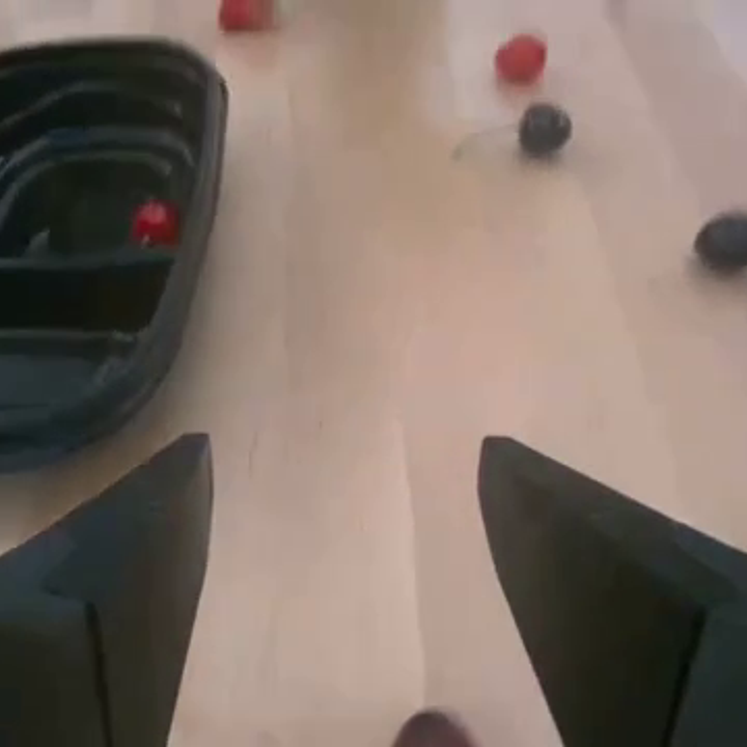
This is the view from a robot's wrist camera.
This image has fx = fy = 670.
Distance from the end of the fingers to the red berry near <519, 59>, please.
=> 343 mm.
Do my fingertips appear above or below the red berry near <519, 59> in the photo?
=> Below.
